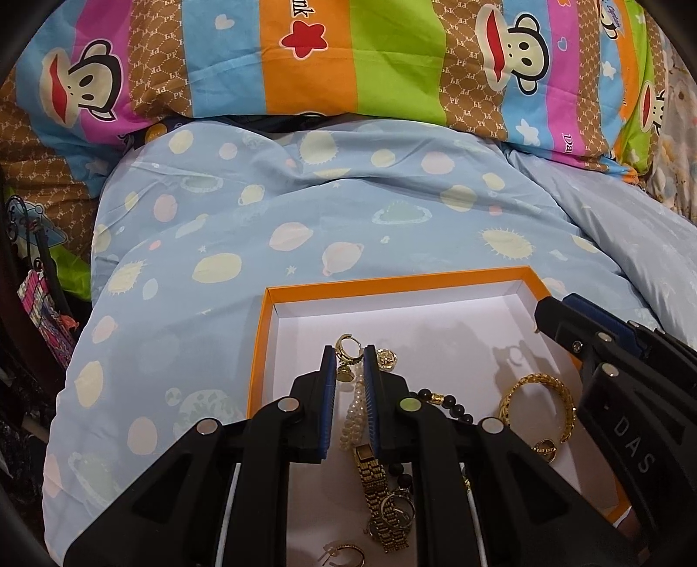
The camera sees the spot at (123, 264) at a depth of 10 inches.
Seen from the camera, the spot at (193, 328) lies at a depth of 7 inches.
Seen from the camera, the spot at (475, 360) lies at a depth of 6 inches.
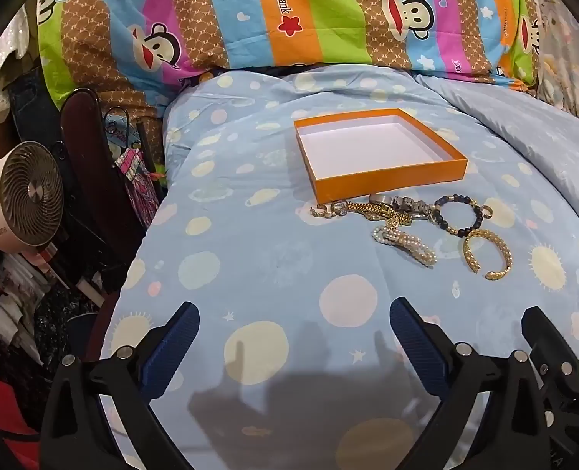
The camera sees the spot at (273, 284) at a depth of 8 inches.
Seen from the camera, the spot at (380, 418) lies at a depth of 4 inches.
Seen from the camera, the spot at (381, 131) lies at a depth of 15 inches.
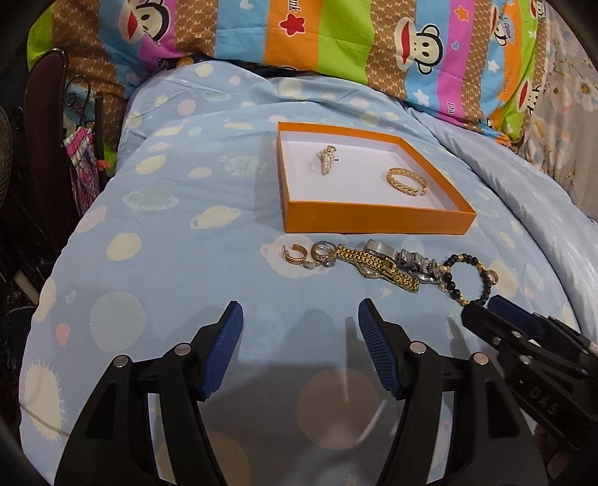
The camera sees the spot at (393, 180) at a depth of 10 inches.
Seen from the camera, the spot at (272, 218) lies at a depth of 8 inches.
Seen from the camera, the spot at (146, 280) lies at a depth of 6 inches.
